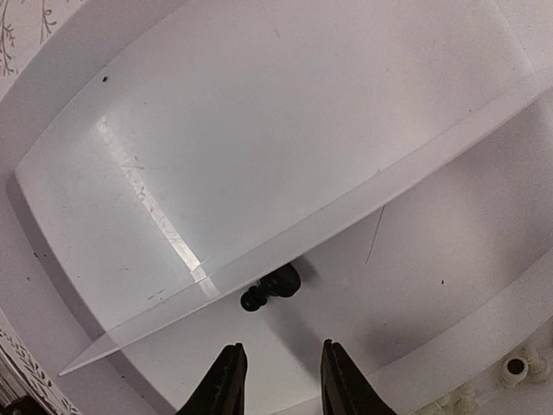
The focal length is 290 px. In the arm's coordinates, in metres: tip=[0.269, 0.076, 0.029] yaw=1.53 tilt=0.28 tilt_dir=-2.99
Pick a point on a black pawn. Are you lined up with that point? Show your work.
Black pawn: pixel (282, 283)
Going straight down, the gripper lands at: (283, 324)
Offset right in the image ≈ 0.000 m
Offset up in the image ≈ 0.023 m
Image right, in the arm's axes = (cos(yaw), sin(yaw)) = (cos(1.53), sin(1.53)) = (0.041, 0.999)
Image up, in the arm's axes = (-sin(yaw), cos(yaw)) = (-0.999, 0.041)
Move = offset right × image right + offset up × image up = 0.000 × (0.041, 0.999) + 0.023 × (-0.999, 0.041) = (-0.023, 0.001) m
New position = tip + move = (0.269, 0.076) + (-0.023, 0.001) = (0.246, 0.077) m
Length of the move = √((-0.023)² + 0.001²) = 0.023 m
Lined up (within 0.02 m)? 0.023 ≥ 0.02, so no
